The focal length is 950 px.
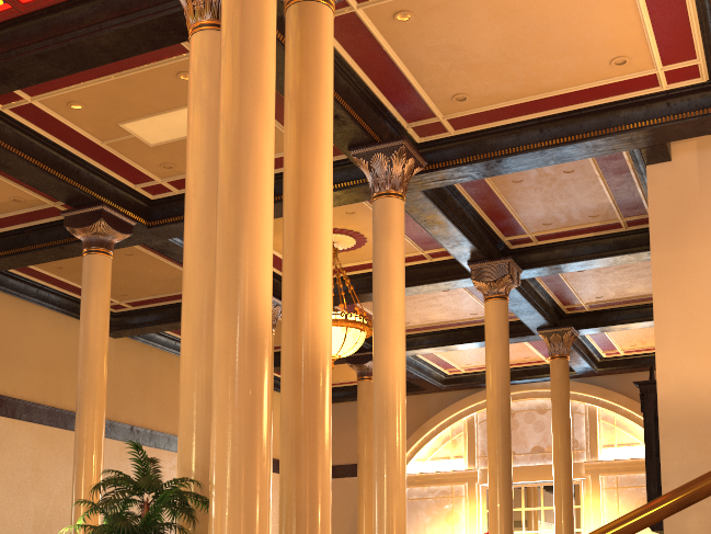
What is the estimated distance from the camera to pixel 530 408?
873 inches

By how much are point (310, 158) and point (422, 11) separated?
269 cm

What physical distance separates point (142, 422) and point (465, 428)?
26.5 ft

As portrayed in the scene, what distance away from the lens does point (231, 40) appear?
20.7 ft

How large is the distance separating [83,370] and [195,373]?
5.38 m

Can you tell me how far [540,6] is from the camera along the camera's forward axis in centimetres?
884

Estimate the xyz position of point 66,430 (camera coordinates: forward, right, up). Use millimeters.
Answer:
(16424, -4973, -2821)

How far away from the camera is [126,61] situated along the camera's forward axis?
31.7 ft

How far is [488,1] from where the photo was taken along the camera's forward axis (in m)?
8.79

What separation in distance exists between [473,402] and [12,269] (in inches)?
468

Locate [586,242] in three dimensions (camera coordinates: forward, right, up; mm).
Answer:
(14129, 3380, 333)

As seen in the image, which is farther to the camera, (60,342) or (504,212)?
(60,342)

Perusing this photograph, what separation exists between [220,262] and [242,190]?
1.50 ft

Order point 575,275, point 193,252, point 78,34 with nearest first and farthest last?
point 193,252 < point 78,34 < point 575,275

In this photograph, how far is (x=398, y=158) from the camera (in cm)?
1051

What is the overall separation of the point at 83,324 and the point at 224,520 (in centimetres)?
702

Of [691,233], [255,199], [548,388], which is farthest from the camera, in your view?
[548,388]

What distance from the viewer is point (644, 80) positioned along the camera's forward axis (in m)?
10.0

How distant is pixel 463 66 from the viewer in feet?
32.0

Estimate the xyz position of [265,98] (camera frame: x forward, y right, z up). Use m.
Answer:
(6.21, -0.57, 1.02)

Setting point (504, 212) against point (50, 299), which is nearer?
point (504, 212)

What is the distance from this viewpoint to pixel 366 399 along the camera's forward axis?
1892cm

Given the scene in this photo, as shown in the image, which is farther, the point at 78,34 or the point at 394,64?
the point at 394,64
